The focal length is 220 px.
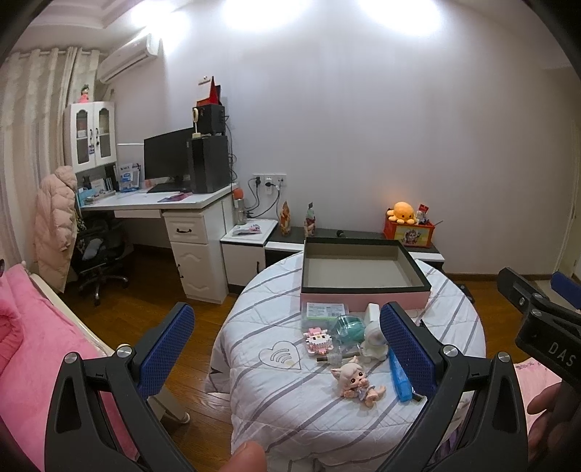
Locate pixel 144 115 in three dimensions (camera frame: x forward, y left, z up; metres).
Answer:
(1.553, 1.316, 1.161)

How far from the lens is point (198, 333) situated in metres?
1.215

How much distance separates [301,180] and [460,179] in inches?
49.46

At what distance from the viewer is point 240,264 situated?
4.836ft

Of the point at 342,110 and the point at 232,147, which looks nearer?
the point at 342,110

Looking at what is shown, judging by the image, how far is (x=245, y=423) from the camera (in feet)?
0.869

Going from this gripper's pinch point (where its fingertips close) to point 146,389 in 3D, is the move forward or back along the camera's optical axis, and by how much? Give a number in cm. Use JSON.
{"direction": "back", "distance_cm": 7.4}

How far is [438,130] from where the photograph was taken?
1.179 meters

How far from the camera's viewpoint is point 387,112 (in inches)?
48.48

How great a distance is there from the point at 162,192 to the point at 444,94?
88.49 inches

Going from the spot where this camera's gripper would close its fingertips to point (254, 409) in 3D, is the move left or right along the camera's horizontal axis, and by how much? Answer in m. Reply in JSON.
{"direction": "left", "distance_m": 0.046}

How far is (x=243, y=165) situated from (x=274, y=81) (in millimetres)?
677

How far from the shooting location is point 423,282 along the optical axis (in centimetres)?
42.7

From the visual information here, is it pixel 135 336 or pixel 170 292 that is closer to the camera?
pixel 135 336

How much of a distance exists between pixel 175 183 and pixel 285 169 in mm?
898

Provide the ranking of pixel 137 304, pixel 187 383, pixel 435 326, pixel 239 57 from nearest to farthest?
pixel 435 326, pixel 187 383, pixel 239 57, pixel 137 304

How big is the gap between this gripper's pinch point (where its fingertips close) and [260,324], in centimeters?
30.3

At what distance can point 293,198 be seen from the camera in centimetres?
161.2

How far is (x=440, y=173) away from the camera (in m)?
1.300

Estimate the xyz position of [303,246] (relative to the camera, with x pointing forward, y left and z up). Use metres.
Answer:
(1.394, -0.111, -0.047)

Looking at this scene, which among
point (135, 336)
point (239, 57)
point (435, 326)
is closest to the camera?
point (435, 326)

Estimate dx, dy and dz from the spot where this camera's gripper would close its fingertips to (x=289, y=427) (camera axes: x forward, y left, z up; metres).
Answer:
(0.099, -0.006, -0.228)

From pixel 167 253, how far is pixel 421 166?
2.436 metres

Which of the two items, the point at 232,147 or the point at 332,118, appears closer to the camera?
the point at 332,118

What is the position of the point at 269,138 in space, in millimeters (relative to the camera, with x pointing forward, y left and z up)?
(1470, 108, 714)

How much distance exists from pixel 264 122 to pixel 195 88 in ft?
2.272

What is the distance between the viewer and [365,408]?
0.234 meters
